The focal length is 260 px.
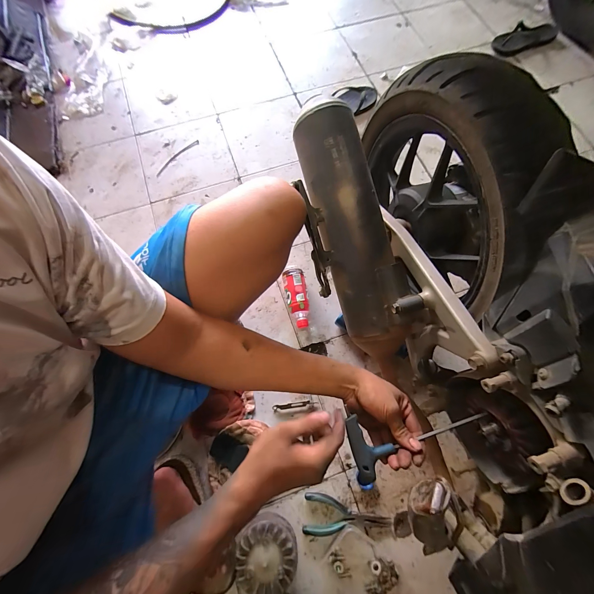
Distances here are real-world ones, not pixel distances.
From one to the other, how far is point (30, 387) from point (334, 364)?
325 millimetres

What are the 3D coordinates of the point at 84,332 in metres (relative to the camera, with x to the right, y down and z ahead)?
(-0.205, 0.034, 0.247)

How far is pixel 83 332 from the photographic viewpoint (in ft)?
0.812

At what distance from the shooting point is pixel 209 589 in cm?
52.7

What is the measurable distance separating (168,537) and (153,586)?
3.3cm

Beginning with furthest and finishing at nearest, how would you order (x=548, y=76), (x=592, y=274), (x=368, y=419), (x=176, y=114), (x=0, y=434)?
1. (x=548, y=76)
2. (x=176, y=114)
3. (x=368, y=419)
4. (x=592, y=274)
5. (x=0, y=434)

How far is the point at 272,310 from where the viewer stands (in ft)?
2.403

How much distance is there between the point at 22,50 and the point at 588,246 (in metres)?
1.904

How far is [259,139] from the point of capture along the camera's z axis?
90.5 cm

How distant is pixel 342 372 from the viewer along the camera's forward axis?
381mm

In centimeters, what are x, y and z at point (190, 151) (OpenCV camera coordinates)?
(-37.1, -50.8, 89.7)

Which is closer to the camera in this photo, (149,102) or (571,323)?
(571,323)

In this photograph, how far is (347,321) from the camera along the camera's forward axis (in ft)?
1.484

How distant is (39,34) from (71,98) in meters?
0.460

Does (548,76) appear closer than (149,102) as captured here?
No

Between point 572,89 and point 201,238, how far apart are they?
165.7cm

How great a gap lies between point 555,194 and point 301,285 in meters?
0.508

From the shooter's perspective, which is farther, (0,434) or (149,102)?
(149,102)

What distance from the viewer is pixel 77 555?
10.33 inches

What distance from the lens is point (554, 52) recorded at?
1.158 meters

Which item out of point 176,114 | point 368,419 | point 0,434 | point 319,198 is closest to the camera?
point 0,434

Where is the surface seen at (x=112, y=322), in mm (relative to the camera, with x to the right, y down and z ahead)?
(-178, 25, 248)

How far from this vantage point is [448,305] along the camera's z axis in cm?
35.0
